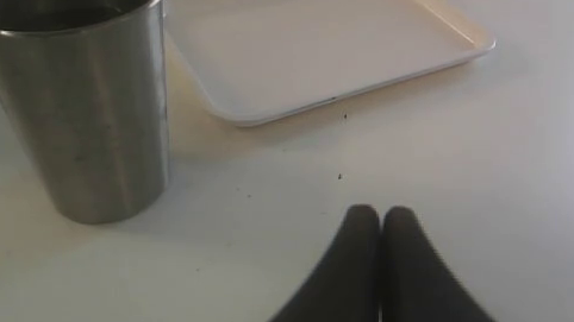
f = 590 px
Input: Where in the image do you see a white tray, and how far from the camera (in cm)? If something is missing from the image, reply null.
Output: (323, 36), 48.0 cm
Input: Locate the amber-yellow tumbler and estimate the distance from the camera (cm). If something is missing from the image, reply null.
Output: null
Input: need to line up on the steel tumbler @ (85, 77), how much each way
Measure in cm. If something is missing from the image, reply null.
Output: Left by 11.9 cm, then up by 0.1 cm.
